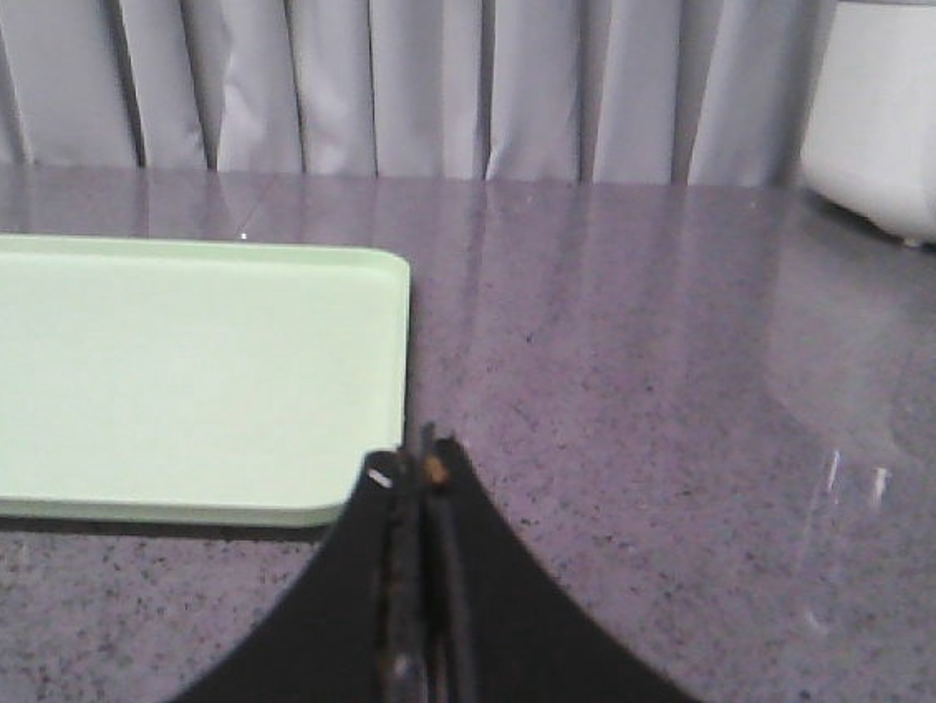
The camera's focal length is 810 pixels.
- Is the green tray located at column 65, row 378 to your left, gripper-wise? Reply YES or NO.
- YES
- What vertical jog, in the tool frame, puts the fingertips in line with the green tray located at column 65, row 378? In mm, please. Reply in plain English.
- The TCP, moving up or down in the tool frame to center on the green tray located at column 65, row 378, needs to go 96 millimetres down.
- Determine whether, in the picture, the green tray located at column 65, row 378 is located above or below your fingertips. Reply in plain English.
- In the picture, the green tray located at column 65, row 378 is above the fingertips.
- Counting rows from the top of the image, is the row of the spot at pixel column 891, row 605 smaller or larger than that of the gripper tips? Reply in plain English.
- The row number is larger for the spot at pixel column 891, row 605.
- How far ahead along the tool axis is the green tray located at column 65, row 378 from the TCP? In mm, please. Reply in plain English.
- Projected onto the approach axis, the distance from the fingertips to the green tray located at column 65, row 378 comes to 229 millimetres.
